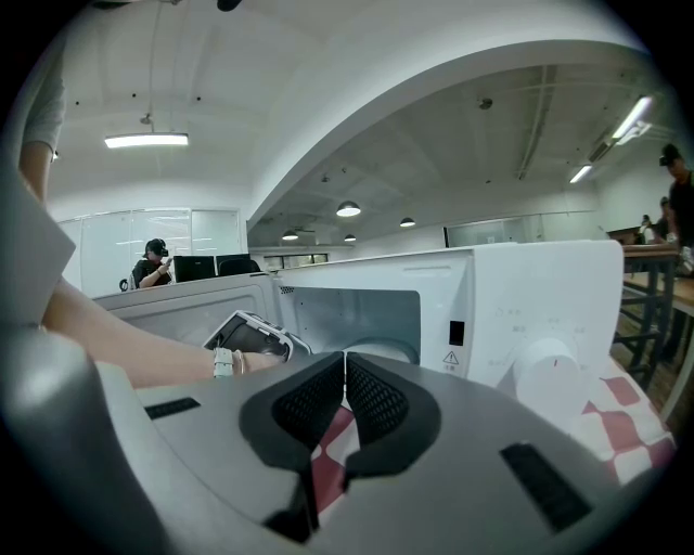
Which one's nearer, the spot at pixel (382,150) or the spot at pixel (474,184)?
the spot at pixel (382,150)
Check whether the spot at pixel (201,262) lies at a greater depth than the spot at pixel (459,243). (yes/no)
no
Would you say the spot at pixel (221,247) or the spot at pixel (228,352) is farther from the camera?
the spot at pixel (221,247)
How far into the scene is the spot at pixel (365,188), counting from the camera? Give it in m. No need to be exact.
approximately 4.3 meters
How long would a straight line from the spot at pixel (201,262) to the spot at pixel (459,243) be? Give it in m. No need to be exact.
approximately 6.4 meters
